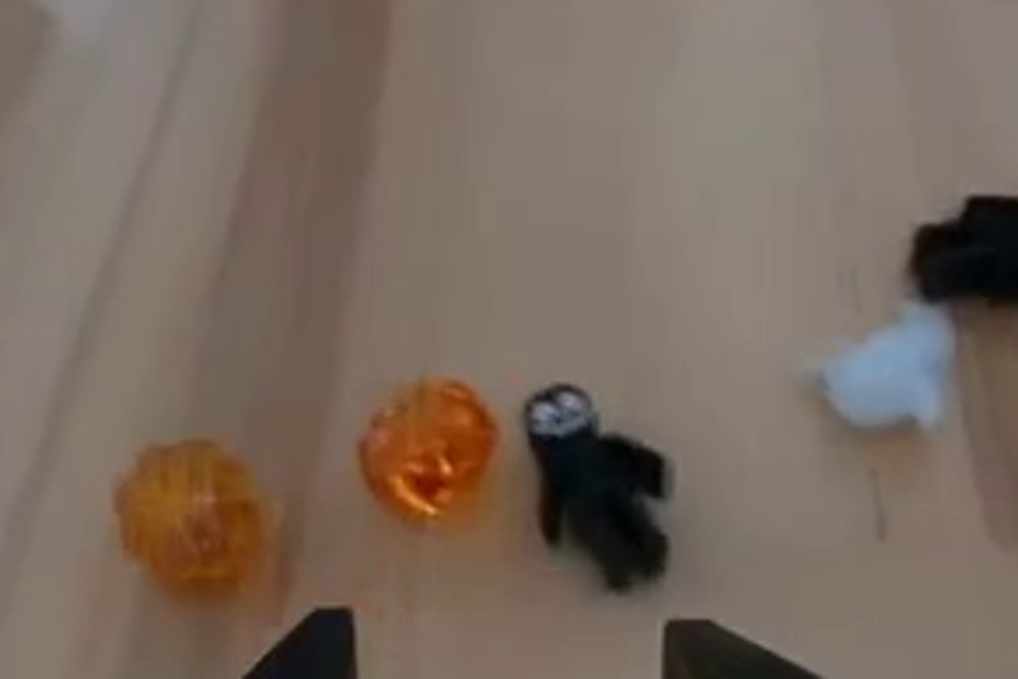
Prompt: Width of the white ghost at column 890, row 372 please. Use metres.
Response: 0.016 metres

